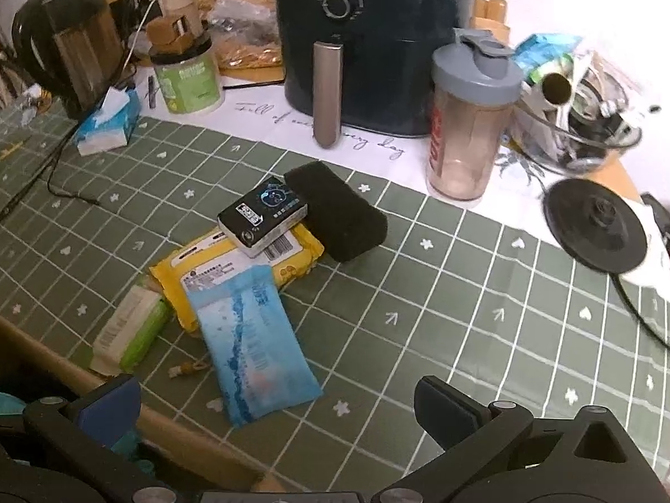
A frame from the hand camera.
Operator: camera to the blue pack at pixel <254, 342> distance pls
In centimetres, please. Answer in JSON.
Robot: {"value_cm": 35.4}
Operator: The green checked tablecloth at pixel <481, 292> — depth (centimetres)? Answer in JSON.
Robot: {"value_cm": 38.6}
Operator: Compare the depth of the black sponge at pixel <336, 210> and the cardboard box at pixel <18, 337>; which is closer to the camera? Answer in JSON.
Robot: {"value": "cardboard box"}
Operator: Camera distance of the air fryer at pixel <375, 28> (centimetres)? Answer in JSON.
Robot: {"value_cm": 40.7}
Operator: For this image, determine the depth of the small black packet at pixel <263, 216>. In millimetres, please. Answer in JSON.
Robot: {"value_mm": 386}
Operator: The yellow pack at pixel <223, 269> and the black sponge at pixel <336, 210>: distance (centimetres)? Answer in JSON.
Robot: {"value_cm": 11.9}
